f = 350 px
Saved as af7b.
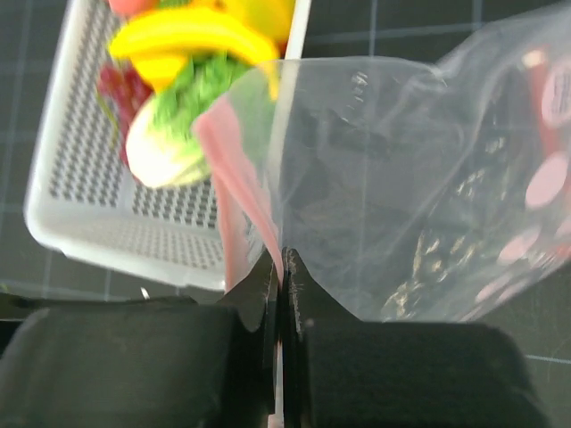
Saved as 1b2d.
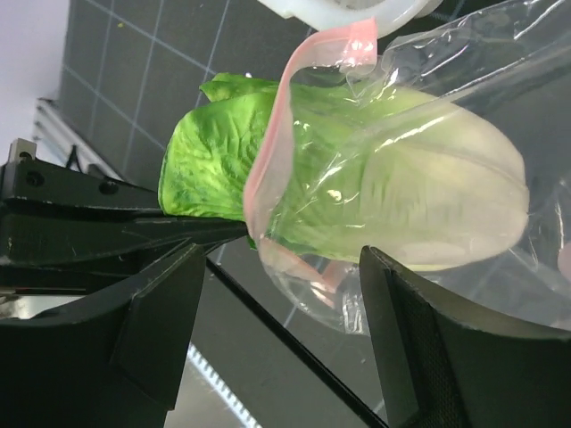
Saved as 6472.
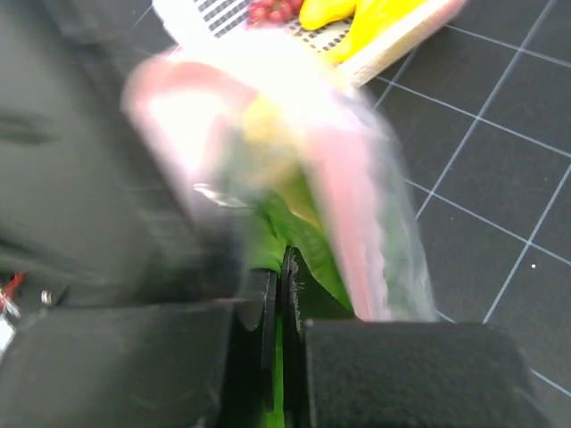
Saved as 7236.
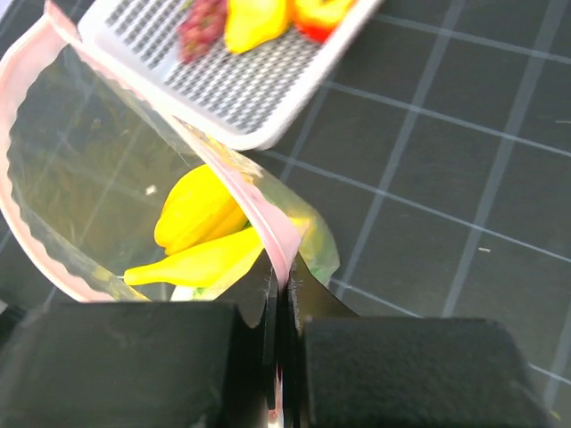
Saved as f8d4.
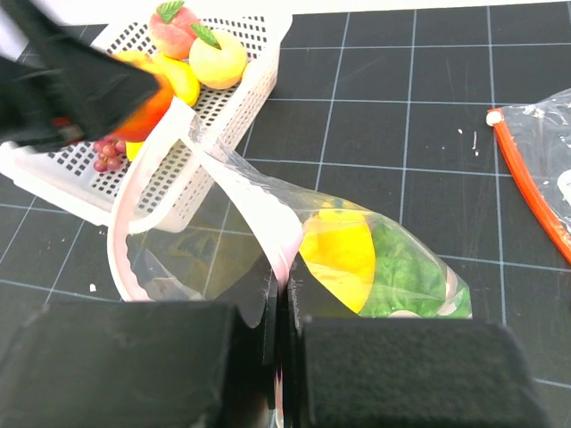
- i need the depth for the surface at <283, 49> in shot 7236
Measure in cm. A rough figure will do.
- Its depth is about 44 cm.
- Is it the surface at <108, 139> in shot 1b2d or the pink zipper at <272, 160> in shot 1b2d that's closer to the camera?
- The pink zipper at <272, 160> in shot 1b2d.
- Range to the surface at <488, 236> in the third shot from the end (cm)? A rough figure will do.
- It's about 35 cm away.
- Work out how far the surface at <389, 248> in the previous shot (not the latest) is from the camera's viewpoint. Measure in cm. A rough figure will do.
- 37 cm.
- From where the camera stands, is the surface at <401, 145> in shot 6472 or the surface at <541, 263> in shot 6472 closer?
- That's the surface at <541, 263> in shot 6472.
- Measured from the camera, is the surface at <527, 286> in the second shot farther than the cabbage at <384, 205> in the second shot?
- Yes.
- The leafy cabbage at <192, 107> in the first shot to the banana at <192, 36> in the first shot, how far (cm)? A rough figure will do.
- Straight line: 6 cm.
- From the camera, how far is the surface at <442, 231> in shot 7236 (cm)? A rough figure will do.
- The surface at <442, 231> in shot 7236 sits about 36 cm away.
